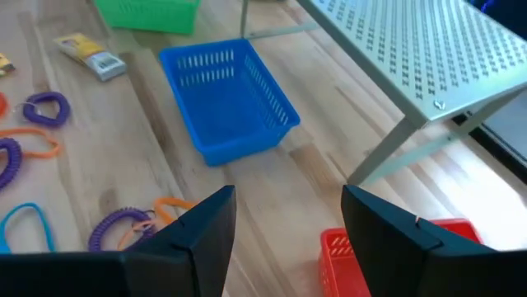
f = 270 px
**Question:** Does reaching the red basket located at [344, 266] mean moving the hand left or right? Use a full sentence.
**Answer:** With the gripper as reference, the red basket located at [344, 266] sits to the right.

**Question:** how much sideways and how much vertical for the gripper to target the green basket located at [167, 16]
(Unit: millimetres) Use a full sentence.
**Answer:** Centering the claw on the green basket located at [167, 16] means moving it 166 millimeters left and 102 millimeters up.

**Question:** Given the wrist camera frame, should the end effector be moved up or down to point directly at the red basket located at [344, 266]? Use a full sentence.
**Answer:** For the jaws to point directly at the red basket located at [344, 266], the camera frame direction is down.

**Question:** What is the forward (approach-axis) distance from the jaw tips to the purple coil located at [10, 144], in millimetres? Use a full sentence.
**Answer:** In the pointing direction, the distance still to close between the jaws and the purple coil located at [10, 144] is 150 millimeters.

**Question:** Estimate the left/right move needed to align the gripper with the purple coil located at [10, 144]. (Unit: millimetres) Use a full sentence.
**Answer:** To be in line with the purple coil located at [10, 144], the fingertips should slide 268 millimeters left.

**Question:** Would the gripper still be short of the green basket located at [167, 16] after advancing 700 millimeters in the direction it points? Write 1 for yes and 0 for no.
**Answer:** 0

**Question:** Sideways, where's the blue basket located at [240, 116] compared to the fingertips, in millimetres? Use a full sentence.
**Answer:** Centering the tool tip on the blue basket located at [240, 116] calls for a sideways translation of 48 millimeters left.

